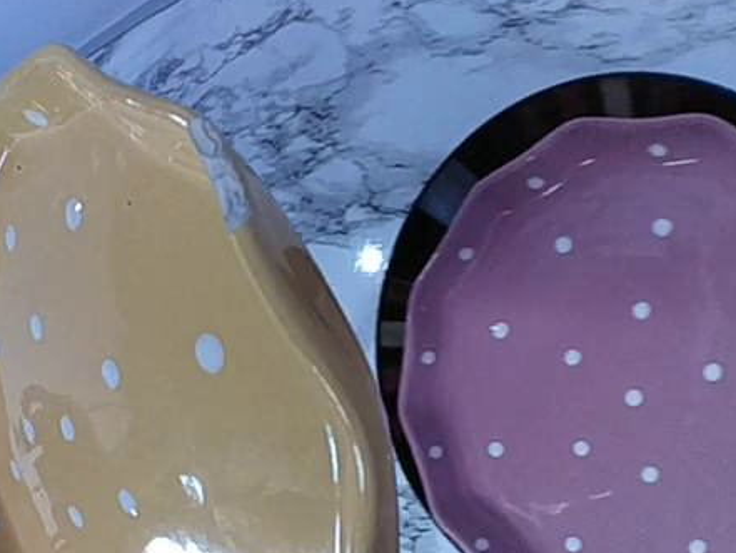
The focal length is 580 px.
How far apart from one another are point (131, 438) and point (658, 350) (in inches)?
6.92

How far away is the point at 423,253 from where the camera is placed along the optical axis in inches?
10.13

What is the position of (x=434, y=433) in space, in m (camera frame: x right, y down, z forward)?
(0.029, 0.067, 0.239)

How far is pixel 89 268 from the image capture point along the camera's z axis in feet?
0.399

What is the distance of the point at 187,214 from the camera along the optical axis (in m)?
0.104

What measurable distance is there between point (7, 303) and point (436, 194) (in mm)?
179

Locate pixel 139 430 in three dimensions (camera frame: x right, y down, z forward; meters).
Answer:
(-0.051, 0.034, 0.117)

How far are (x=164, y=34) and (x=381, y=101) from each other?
265mm

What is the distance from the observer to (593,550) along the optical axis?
19.7 cm

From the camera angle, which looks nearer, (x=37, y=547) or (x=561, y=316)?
(x=37, y=547)

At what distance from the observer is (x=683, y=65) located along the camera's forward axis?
21.1cm

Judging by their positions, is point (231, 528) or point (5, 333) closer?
point (231, 528)

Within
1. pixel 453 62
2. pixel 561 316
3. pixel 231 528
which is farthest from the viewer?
pixel 453 62

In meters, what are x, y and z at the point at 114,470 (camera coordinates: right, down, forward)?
(-0.062, 0.046, 0.125)

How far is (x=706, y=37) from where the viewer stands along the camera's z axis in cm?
20.4

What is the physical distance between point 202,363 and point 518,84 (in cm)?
21.4

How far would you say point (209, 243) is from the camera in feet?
0.336

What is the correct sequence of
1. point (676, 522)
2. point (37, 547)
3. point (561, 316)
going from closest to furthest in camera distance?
point (37, 547), point (676, 522), point (561, 316)

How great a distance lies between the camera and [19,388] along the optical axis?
5.72 inches

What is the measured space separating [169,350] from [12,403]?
81mm

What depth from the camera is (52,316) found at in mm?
132

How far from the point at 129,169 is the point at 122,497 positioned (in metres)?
0.078
